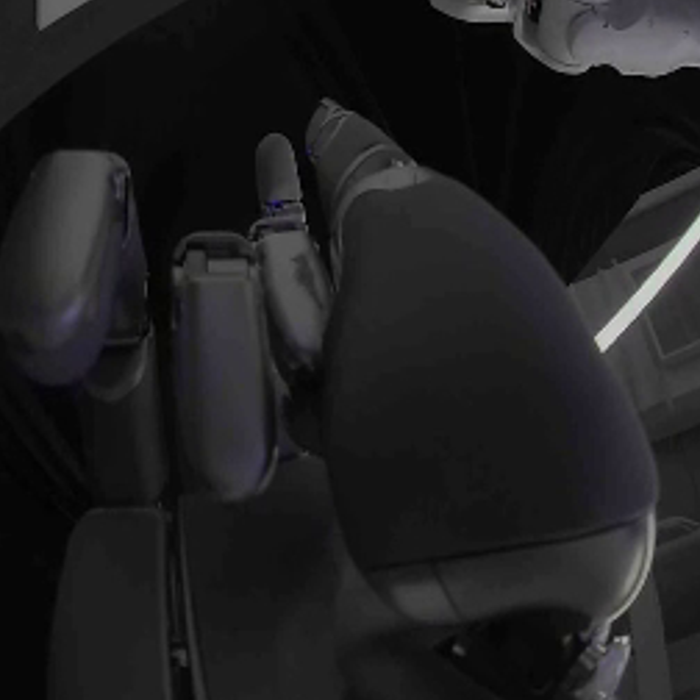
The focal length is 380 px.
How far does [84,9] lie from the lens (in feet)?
0.621

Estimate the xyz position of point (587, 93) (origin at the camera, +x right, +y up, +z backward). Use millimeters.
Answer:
(632, 506, -751)

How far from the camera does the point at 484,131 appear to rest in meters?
0.759

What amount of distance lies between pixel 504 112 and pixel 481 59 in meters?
0.124

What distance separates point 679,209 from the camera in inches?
85.55

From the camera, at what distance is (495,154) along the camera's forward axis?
2.640 feet

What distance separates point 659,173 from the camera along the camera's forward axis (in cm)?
101.7

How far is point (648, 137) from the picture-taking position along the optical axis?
876 mm

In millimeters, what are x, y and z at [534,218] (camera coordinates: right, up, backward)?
(525, 279, -948)

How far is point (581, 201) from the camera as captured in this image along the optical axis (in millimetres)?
958

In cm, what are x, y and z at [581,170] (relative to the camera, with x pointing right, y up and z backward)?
(67.4, 38.1, -89.2)

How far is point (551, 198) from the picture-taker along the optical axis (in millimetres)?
920

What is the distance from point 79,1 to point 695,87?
1530 mm

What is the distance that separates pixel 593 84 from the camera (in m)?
0.740
